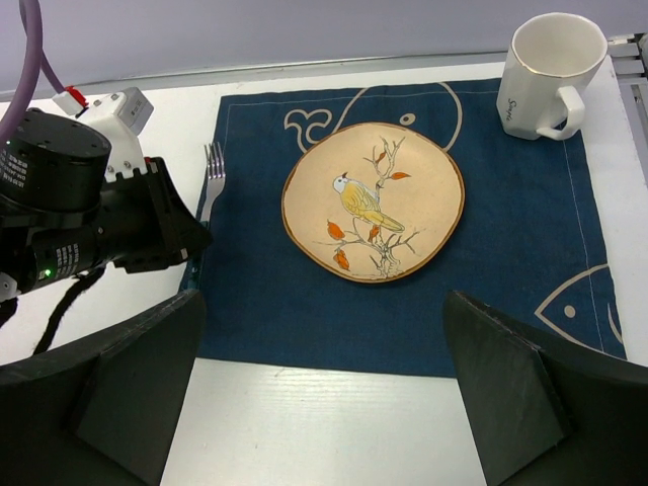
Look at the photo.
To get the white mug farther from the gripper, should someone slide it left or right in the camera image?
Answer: right
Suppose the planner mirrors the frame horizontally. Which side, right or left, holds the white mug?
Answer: left
